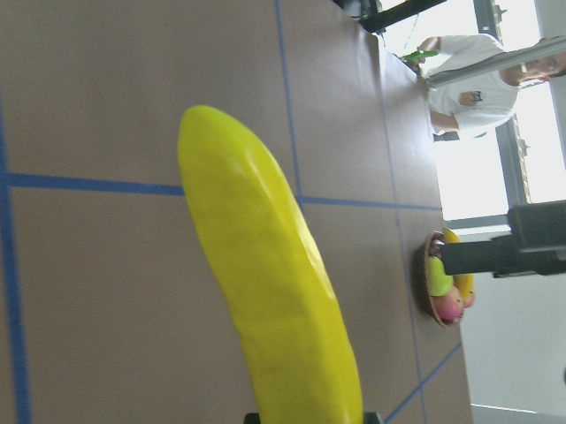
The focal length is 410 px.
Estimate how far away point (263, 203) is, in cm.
14.6
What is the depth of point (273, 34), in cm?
61.4
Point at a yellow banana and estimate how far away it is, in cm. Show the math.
Position in the image: (260, 249)
Endpoints: (219, 285), (317, 251)
Size in pixels = √((317 - 219)² + (285 - 251)²) = 104 px
True size ≈ 3.9 cm
Distance = focal length × true size / size in pixels = 410 × 3.9 / 104 = 15.4 cm
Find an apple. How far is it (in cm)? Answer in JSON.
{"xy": [448, 305], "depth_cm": 95.1}
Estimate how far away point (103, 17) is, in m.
0.382
